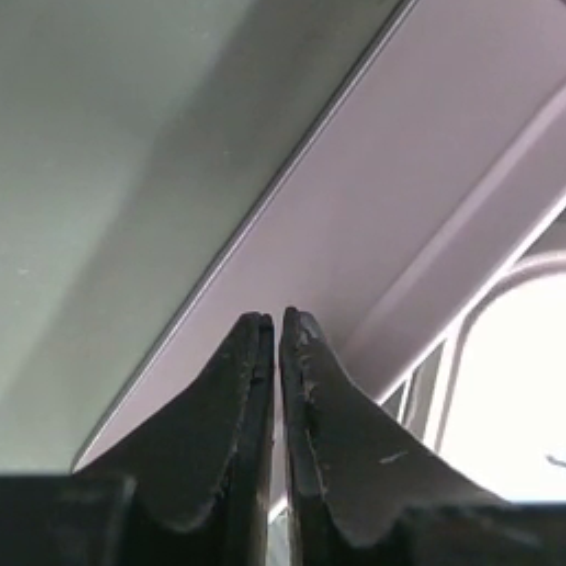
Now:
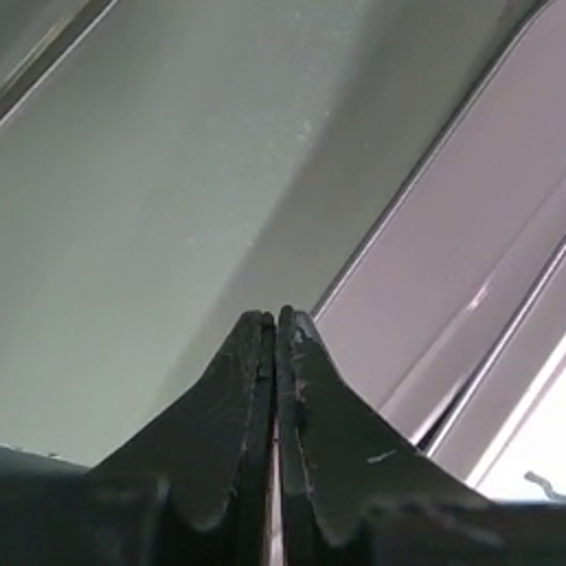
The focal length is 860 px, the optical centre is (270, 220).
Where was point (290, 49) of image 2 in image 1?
[121, 48]
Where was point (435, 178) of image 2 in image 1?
[306, 190]
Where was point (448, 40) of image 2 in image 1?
[316, 28]
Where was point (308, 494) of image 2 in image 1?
on the gripper
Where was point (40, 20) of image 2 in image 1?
out of view
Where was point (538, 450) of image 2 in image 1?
hidden
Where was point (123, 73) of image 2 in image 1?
out of view
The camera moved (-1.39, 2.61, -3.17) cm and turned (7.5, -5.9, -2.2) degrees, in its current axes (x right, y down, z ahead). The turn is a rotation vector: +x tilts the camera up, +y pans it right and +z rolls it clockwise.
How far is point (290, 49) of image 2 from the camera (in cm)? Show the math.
In image 1: (121, 48)
Lens distortion: small
Corrected for the turn = (121, 48) rotated by (-7.5, 5.9, 2.2) degrees = (217, 160)
Disparity in y = 160 - 49 = 111 px
Pixels from centre = 160 - 220 = -60 px
Depth = (focal length × move down - pixels from centre × move ahead) / disparity = (860 × 2.61 - (-60) × (-3.17)) / 111 = (2244.6 - 190.2) / 111 = 2054.4 / 111 = 18.5 cm
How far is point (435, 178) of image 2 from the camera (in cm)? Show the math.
In image 1: (306, 190)
Lens distortion: small
Corrected for the turn = (306, 190) rotated by (-7.5, 5.9, 2.2) degrees = (395, 306)
Disparity in y = 306 - 178 = 128 px
Pixels from centre = 306 - 220 = 86 px
Depth = (focal length × move down - pixels from centre × move ahead) / disparity = (860 × 2.61 - 86 × (-3.17)) / 128 = (2244.6 - (-272.62)) / 128 = 2517.22 / 128 = 19.7 cm
